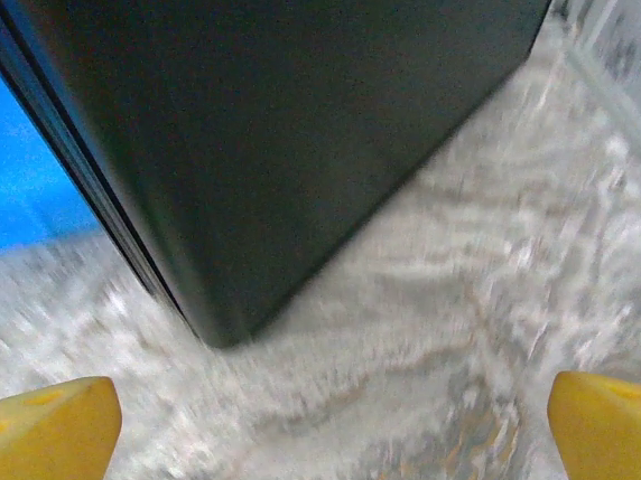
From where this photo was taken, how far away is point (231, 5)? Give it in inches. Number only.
3.7
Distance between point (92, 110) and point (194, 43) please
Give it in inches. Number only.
1.0
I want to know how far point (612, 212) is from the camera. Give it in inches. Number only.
9.9
